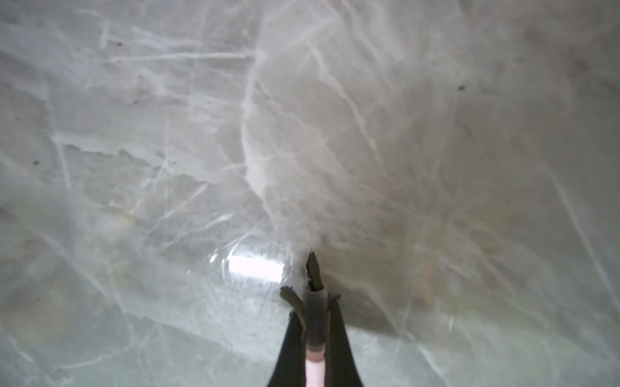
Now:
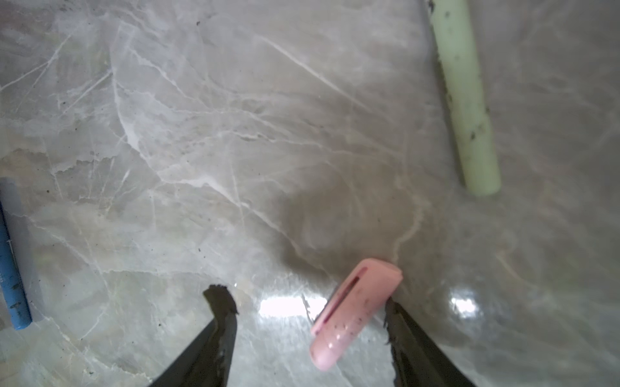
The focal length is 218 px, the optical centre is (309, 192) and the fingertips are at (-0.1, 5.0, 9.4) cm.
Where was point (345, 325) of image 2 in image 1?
out of view
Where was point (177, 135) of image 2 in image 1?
[343, 214]
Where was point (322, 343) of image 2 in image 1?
out of view
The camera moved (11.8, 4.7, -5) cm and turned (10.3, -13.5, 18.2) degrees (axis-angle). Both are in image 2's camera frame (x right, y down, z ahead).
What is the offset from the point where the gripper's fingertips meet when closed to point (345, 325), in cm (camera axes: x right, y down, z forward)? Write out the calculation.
Same point in image 1: out of view, so can't triangulate
Estimated depth ≈ 10.0 cm
Right of the camera ≈ 1.6 cm
Down from the camera ≈ 5.7 cm
Offset = (right, down, depth) - fingertips = (1.6, 5.7, 10.0) - (-0.1, 5.0, 9.4) = (1.7, 0.7, 0.6) cm
Between the fingers? yes
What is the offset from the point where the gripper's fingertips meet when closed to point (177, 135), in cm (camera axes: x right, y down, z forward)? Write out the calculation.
Same point in image 1: (343, 214)
Lens distortion: small
Corrected for the turn = (343, 214) rotated by (-10.3, 13.5, -18.2) degrees = (412, 235)
Disparity in x = 412 - 177 = 235 px
Pixels from centre = 412 - 309 = 103 px
Depth = (focal length * move right - pixels from centre * move ahead) / disparity = (218 * 11.8 - 103 * (-5)) / 235 = (2572.4 - (-515)) / 235 = 3087.4 / 235 = 13.1 cm
Right of the camera ≈ -8.0 cm
Down from the camera ≈ -3.2 cm
Offset = (right, down, depth) - fingertips = (-8.0, -3.2, 13.1) - (-0.1, 5.0, 9.4) = (-7.9, -8.2, 3.7) cm
Between the fingers? no
